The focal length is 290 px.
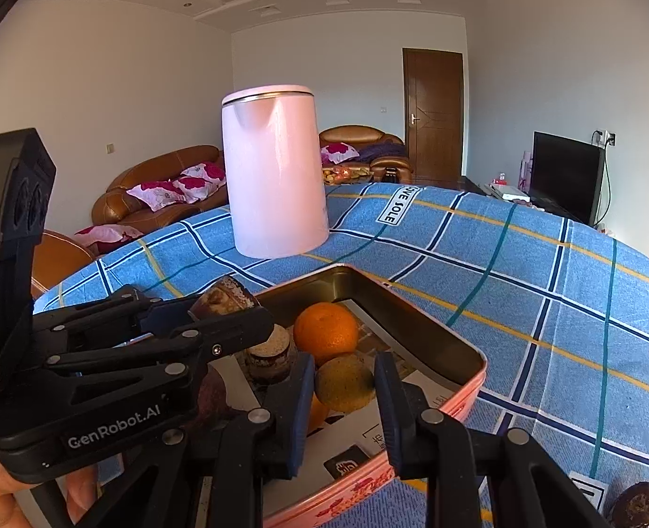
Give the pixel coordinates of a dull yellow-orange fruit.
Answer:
[344, 383]

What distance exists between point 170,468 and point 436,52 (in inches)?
184.30

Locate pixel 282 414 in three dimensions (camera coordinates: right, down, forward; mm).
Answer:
(-14, 47, 81)

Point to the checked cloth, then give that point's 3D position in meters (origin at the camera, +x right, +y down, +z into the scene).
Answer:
[574, 315], at (0.250, 0.046, 0.206)

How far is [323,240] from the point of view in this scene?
1.294 ft

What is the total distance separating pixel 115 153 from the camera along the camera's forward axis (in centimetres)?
218.6

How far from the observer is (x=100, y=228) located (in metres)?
1.16

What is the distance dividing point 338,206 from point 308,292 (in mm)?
258

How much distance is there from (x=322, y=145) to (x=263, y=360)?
3.72m

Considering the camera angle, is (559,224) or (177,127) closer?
(559,224)

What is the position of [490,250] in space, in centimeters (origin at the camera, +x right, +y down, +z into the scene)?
(19.4, -1.9, 29.9)

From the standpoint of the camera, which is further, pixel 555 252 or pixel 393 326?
pixel 555 252

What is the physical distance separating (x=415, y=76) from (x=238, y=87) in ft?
8.77

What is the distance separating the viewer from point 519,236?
292 mm

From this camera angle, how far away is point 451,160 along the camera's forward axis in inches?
152.56

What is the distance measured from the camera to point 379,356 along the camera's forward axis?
0.357ft

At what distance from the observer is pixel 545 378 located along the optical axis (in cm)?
15.4

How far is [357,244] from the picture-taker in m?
0.38

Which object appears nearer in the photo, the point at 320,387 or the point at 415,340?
the point at 320,387
